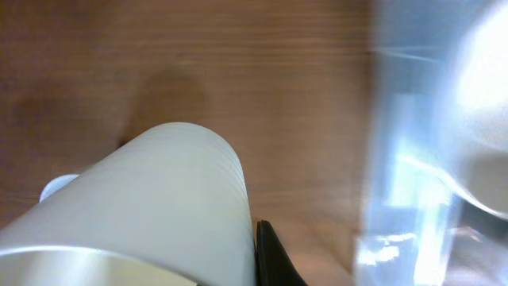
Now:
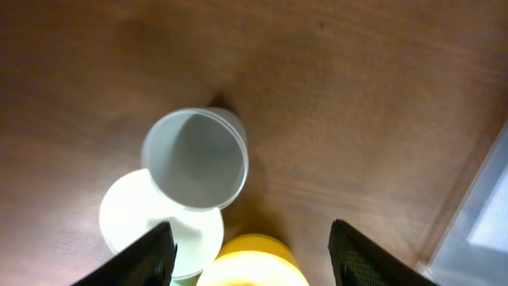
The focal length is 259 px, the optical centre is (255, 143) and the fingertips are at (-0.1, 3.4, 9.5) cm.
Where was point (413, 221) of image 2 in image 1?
[333, 200]
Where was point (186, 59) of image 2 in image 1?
[80, 119]
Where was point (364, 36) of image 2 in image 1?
[220, 53]
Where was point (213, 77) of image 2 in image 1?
[108, 127]
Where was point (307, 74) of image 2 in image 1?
[186, 101]
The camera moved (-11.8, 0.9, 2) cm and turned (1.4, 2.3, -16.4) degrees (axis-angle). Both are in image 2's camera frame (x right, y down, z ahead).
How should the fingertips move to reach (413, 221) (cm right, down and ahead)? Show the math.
Same point in image 1: (333, 200)
Lens distortion: small
With the camera's turn undone = (333, 200) rotated by (-1.4, -2.3, 16.4) degrees = (302, 224)
Shift in x = 302 - 413 = -111 px
Pixels from centre = 302 - 255 = 47 px
Depth = (focal length · move right - pixels from centre · move ahead) / shift = (259 · (-11.8) - 47 · 2) / (-111) = (-3056.2 - 94) / (-111) = -3150.2 / (-111) = 28.4 cm
Right of the camera ≈ 17.6 cm
Down from the camera ≈ 8.6 cm
Offset = (right, down, depth) - fingertips = (17.6, 8.6, 28.4) - (-0.1, 3.4, 9.5) = (17.7, 5.2, 18.9) cm
Would the fingertips close on that exact spot? no
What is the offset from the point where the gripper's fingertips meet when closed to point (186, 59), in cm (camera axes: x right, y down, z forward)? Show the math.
Same point in image 1: (80, 119)
Lens distortion: small
With the camera's turn undone = (80, 119) rotated by (-1.4, -2.3, 16.4) degrees = (79, 74)
Shift in x = 79 - 186 = -107 px
Pixels from centre = 79 - 255 = -176 px
Depth = (focal length · move right - pixels from centre · move ahead) / shift = (259 · (-11.8) - (-176) · 2) / (-107) = (-3056.2 - (-352)) / (-107) = -2704.2 / (-107) = 25.3 cm
Right of the camera = (x - centre x) · depth / focal length = (186 - 255) · 25.3 / 259 = -6.7 cm
Down from the camera = (y - centre y) · depth / focal length = (59 - 143) · 25.3 / 259 = -8.2 cm
Offset = (right, down, depth) - fingertips = (-6.7, -8.2, 25.3) - (-0.1, 3.4, 9.5) = (-6.6, -11.6, 15.8) cm
Would the fingertips close on that exact spot? no
